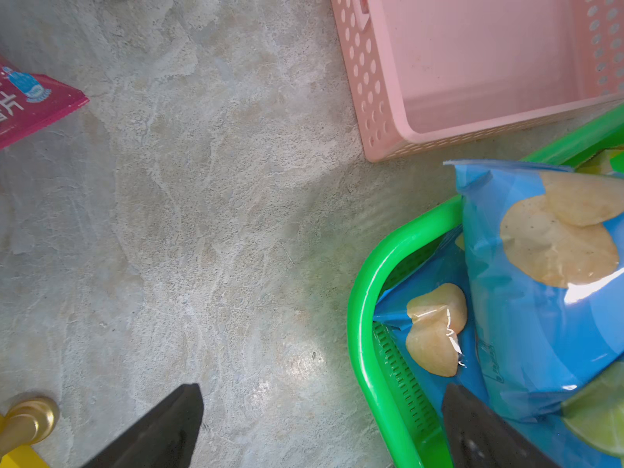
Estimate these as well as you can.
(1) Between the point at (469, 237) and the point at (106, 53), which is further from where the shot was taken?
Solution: The point at (106, 53).
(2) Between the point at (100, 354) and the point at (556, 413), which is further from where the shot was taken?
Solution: The point at (100, 354).
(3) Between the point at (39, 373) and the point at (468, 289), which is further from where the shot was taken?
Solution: The point at (39, 373).
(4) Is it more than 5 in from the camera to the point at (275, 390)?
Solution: Yep.
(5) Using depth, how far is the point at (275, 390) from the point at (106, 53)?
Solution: Around 11.7 in.
